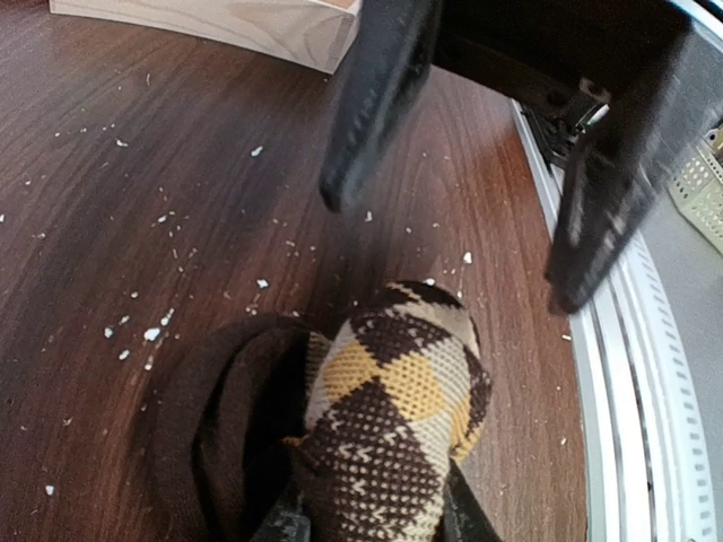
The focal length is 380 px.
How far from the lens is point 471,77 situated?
12.2 centimetres

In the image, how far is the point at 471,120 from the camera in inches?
10.95

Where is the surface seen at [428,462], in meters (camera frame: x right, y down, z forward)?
(0.011, 0.036, 0.069)

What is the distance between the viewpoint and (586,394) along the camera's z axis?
0.537 ft

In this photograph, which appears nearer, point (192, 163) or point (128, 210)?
point (128, 210)

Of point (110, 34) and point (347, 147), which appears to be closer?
point (347, 147)

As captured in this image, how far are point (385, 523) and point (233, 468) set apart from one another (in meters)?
0.045

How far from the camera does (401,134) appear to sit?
0.224 metres

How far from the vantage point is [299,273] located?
0.144m

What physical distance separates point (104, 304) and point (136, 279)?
15 mm

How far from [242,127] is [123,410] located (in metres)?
0.146

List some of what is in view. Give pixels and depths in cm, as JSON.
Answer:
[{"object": "table", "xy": [170, 147], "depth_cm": 15.4}, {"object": "white rail", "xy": [643, 429], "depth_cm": 16.4}]

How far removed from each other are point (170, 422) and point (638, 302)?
0.930 ft

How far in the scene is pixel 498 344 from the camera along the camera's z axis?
0.527 ft

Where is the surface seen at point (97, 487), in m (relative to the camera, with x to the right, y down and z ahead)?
(-0.079, 0.059, 0.078)

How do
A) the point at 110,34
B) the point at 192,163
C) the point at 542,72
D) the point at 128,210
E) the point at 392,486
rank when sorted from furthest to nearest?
the point at 110,34
the point at 192,163
the point at 128,210
the point at 542,72
the point at 392,486

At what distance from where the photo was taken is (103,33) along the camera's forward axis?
0.190 metres

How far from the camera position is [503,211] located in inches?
8.63
